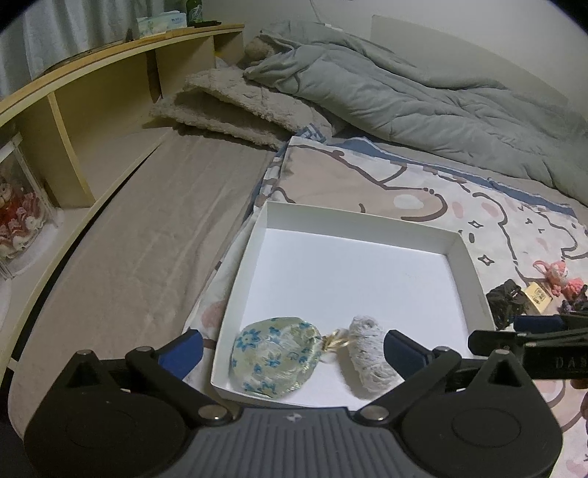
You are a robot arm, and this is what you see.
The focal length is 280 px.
Estimate, in the real 3D scene, the distance from the shallow white box at (361, 220) to the wooden headboard shelf at (91, 120).
[A] 1.48 m
[B] 5.25 m
[C] 0.79 m
[D] 2.79 m
[C] 0.79 m
Compute the depth of the plush blanket at (241, 107) in camera coordinates.
[A] 1.09 m
[B] 2.02 m
[C] 0.59 m
[C] 0.59 m
What margin of depth does pixel (151, 317) have over the blue-flowered fabric pouch at (274, 355)?
[A] 0.01 m
[B] 0.07 m
[C] 0.02 m
[D] 0.03 m
[B] 0.07 m
Compare the depth of the white fluffy scrunchie at (369, 353) and the shallow white box at (361, 220); which is closer to the camera?
[A] the shallow white box
[B] the white fluffy scrunchie
[B] the white fluffy scrunchie
What's farther from the viewpoint: the grey duvet at (404, 91) or the wooden headboard shelf at (91, 120)?
[A] the grey duvet
[B] the wooden headboard shelf
[A] the grey duvet
